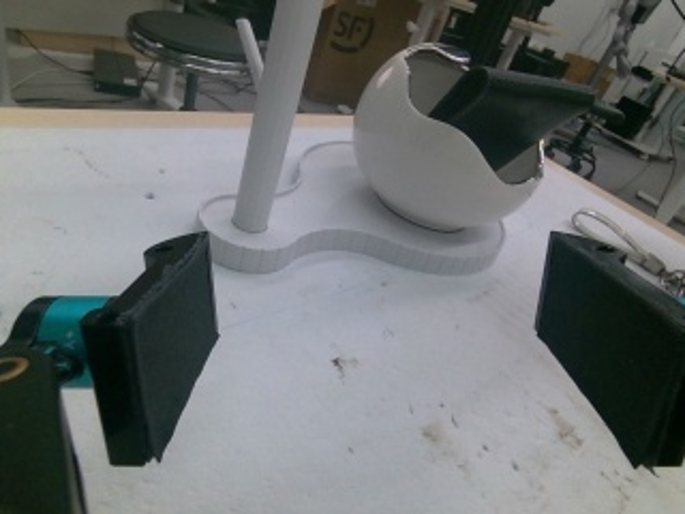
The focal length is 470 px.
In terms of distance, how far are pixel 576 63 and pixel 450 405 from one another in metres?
4.210

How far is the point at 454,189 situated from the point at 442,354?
100 mm

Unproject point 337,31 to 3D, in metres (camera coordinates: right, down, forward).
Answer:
(-0.027, -1.124, 2.303)

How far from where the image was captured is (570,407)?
0.790 ft

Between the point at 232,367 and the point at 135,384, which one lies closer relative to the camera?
the point at 135,384

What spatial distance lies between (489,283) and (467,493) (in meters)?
0.164

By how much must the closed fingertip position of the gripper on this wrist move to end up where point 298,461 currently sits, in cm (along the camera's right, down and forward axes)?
(-2.4, 6.8, 5.8)

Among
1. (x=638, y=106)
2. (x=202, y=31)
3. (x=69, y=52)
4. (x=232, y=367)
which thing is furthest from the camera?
(x=638, y=106)

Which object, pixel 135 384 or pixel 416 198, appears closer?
pixel 135 384

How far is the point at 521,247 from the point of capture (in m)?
0.381

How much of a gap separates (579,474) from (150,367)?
0.682ft

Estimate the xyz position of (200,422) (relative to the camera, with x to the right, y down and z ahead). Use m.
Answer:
(-0.053, 0.061, 0.171)

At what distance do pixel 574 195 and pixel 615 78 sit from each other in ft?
12.747

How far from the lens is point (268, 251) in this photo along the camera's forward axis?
249 mm

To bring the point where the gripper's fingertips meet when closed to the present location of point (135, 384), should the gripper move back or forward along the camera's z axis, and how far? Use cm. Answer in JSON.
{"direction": "back", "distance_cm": 4.6}

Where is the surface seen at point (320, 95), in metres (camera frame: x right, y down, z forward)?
(-0.122, -0.875, 2.511)

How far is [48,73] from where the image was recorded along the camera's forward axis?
190.1 cm

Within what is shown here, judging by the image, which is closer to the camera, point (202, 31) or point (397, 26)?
point (202, 31)

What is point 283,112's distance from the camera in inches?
8.82

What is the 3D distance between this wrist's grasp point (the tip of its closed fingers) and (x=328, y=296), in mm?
142

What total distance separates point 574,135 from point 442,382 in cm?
337.9

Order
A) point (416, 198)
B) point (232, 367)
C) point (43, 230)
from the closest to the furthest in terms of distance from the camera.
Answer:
point (232, 367), point (43, 230), point (416, 198)

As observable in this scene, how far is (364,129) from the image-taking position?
0.302m

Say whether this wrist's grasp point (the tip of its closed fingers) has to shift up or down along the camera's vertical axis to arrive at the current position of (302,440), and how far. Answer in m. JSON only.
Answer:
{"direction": "down", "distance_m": 0.063}

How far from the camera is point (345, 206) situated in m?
0.315

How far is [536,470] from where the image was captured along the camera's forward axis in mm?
202

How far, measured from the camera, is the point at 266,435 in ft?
0.576
